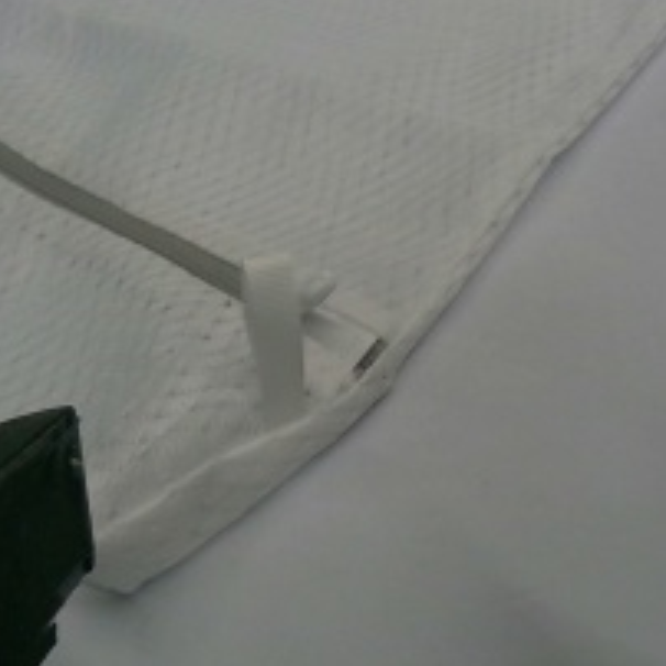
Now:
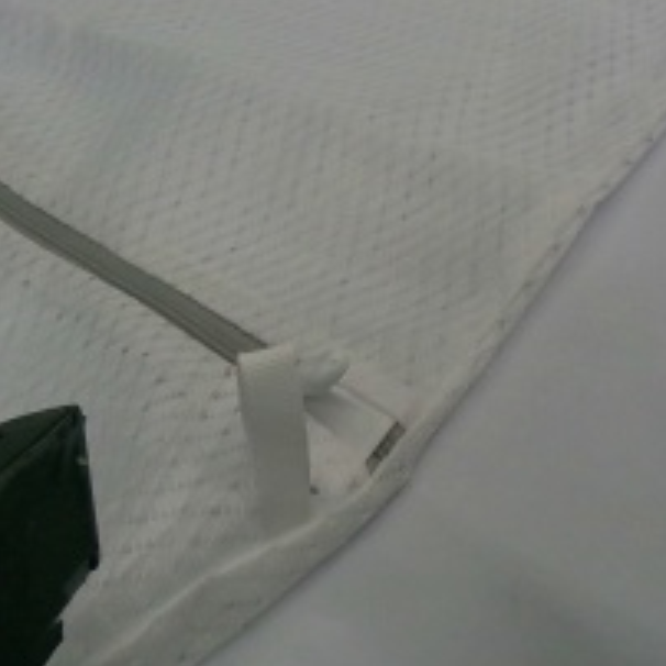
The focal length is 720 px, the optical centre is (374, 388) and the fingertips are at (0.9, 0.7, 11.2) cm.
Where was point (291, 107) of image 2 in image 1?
[280, 80]
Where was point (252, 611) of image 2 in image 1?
[256, 495]
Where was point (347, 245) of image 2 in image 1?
[333, 197]
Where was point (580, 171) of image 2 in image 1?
[540, 130]
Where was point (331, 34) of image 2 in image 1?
[314, 17]
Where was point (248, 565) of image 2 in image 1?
[251, 452]
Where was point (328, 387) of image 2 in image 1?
[319, 306]
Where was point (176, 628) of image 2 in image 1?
[190, 502]
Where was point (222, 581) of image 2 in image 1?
[229, 465]
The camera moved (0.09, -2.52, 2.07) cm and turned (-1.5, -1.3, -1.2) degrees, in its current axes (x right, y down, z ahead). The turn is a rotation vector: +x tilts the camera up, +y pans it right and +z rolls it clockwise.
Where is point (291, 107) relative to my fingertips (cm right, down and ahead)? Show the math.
Match in image 1: (280, 80)
Lens distortion: small
Corrected for the turn = (280, 80) rotated by (1.5, 1.3, 1.2) degrees = (302, 57)
Parallax in y = 57 − 107 = -50 px
Pixels from centre = 57 − 388 = -331 px
Depth = (focal length × move down − pixels from centre × move ahead) ÷ parallax = (720 × (-2.52) − (-331) × 2.07) ÷ (-50) = (-1814.4 − (-685.17)) ÷ (-50) = -1129.23 ÷ (-50) = 22.6 cm
Right of the camera = (x − centre x) × depth ÷ focal length = (291 − 374) × 22.6 ÷ 720 = -2.6 cm
Down from the camera = (y − centre y) × depth ÷ focal length = (107 − 388) × 22.6 ÷ 720 = -8.8 cm
Offset = (right, down, depth) − fingertips = (-2.6, -8.8, 22.6) − (0.9, 0.7, 11.2) = (-3.5, -9.5, 11.4) cm
Would the fingertips close on that exact spot? no
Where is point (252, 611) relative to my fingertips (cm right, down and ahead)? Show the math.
Match in image 1: (256, 495)
Lens distortion: small
Corrected for the turn = (256, 495) rotated by (1.5, 1.3, 1.2) degrees = (271, 473)
Parallax in y = 473 − 611 = -138 px
Pixels from centre = 473 − 388 = 85 px
Depth = (focal length × move down − pixels from centre × move ahead) ÷ parallax = (720 × (-2.52) − 85 × 2.07) ÷ (-138) = (-1814.4 − 175.95) ÷ (-138) = -1990.35 ÷ (-138) = 14.4 cm
Right of the camera = (x − centre x) × depth ÷ focal length = (252 − 374) × 14.4 ÷ 720 = -2.4 cm
Down from the camera = (y − centre y) × depth ÷ focal length = (611 − 388) × 14.4 ÷ 720 = 4.5 cm
Offset = (right, down, depth) − fingertips = (-2.4, 4.5, 14.4) − (0.9, 0.7, 11.2) = (-3.3, 3.8, 3.2) cm
Would the fingertips close on that exact spot? no
